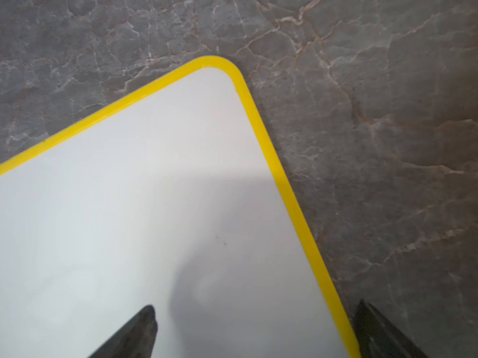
Question: In gripper-forward terms, how far away is the whiteboard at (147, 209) from the tips, in millimeters?
Answer: 40

Question: how much do we translate the arm in the plane perpendicular to the gripper's axis to target the whiteboard
(in millimeters) Use signs: + is right and up.
Answer: (-58, +28)

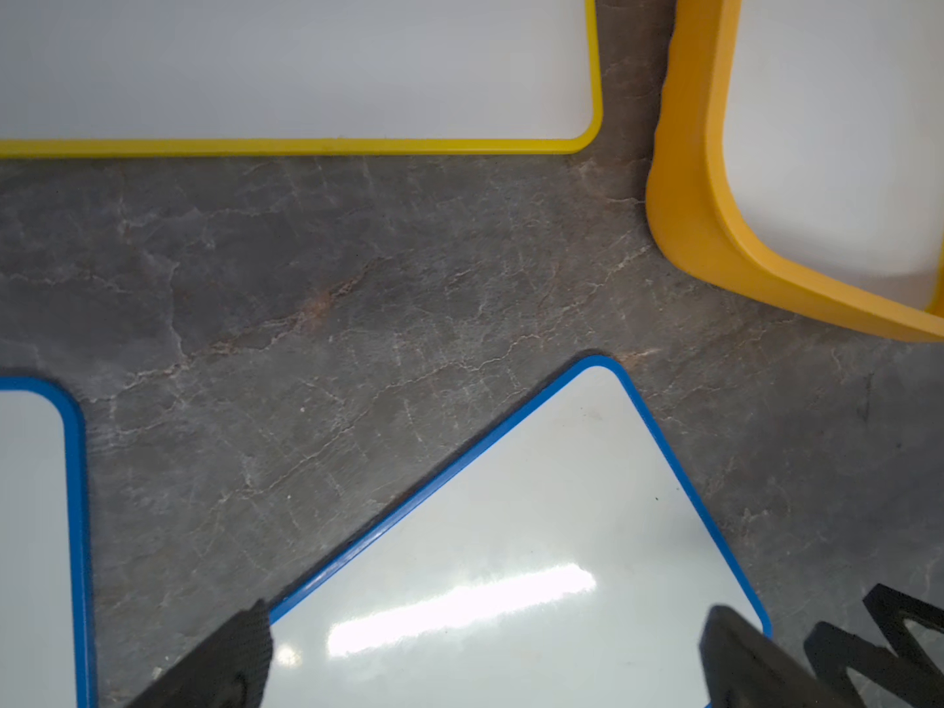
Question: In gripper-forward terms, how far away is the whiteboard at (488, 648) from the tips, in millimeters?
Answer: 89

Question: how much do we translate the arm in the plane perpendicular to the gripper's axis to target the whiteboard at (488, 648)
(in millimeters) Use signs: + is right and up.
Answer: (+8, -136)

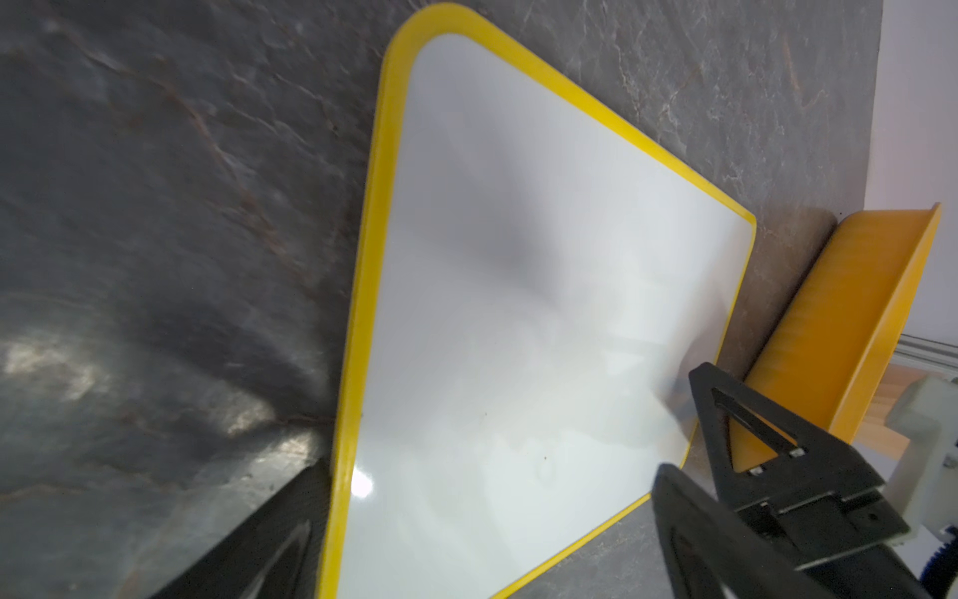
Question: In gripper-forward terms, how far away is the yellow-rimmed whiteboard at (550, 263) from the tips, in millimeters?
Answer: 66

Question: how much do we translate the arm in the plane perpendicular to the gripper's axis to target the yellow-rimmed whiteboard
(in millimeters) Count right and up as positive.
Answer: (+27, +37)

